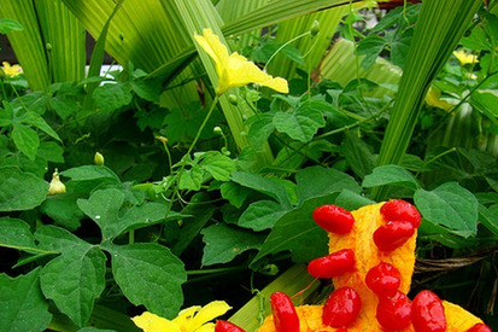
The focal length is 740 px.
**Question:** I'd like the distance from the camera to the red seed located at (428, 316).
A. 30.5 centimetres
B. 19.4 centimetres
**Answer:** B

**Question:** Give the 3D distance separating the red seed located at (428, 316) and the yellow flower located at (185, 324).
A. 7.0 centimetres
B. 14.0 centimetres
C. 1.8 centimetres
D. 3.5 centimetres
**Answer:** A

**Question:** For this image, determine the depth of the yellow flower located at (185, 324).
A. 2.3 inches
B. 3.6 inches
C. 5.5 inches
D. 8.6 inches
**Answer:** D

